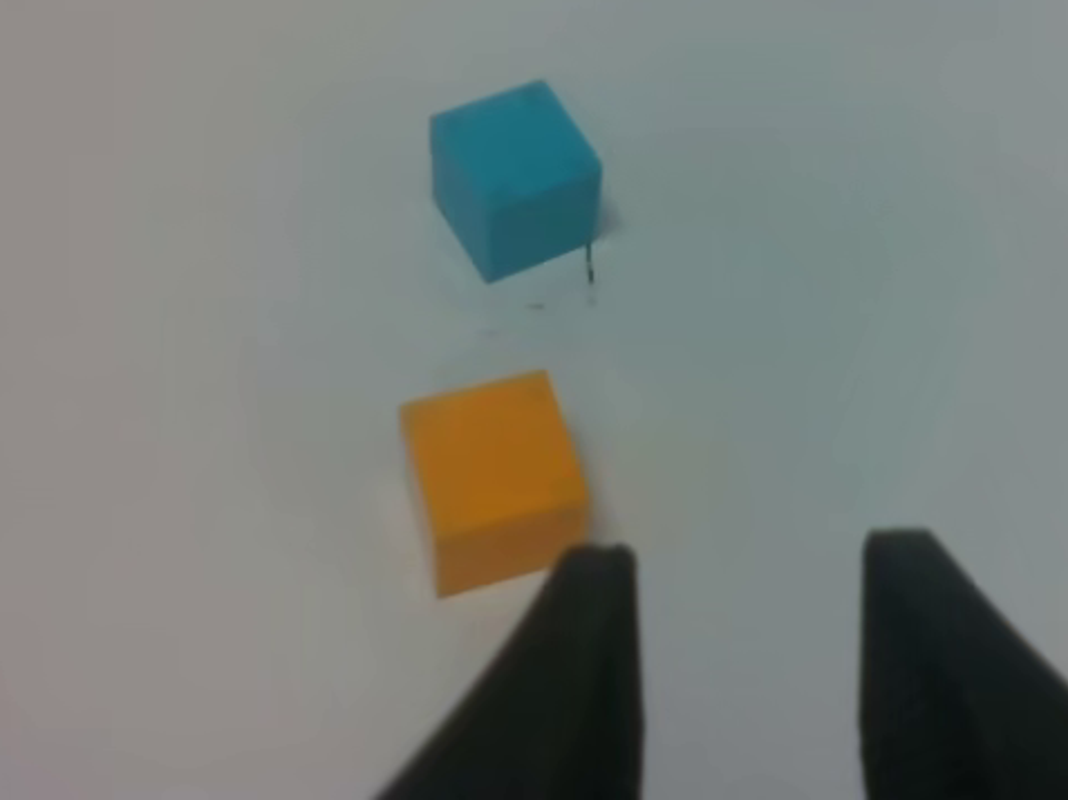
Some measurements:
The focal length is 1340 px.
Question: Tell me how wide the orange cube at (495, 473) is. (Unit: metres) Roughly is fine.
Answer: 0.04

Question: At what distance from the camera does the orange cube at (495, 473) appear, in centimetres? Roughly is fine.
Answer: 35

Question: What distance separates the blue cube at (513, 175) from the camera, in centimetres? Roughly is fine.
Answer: 41

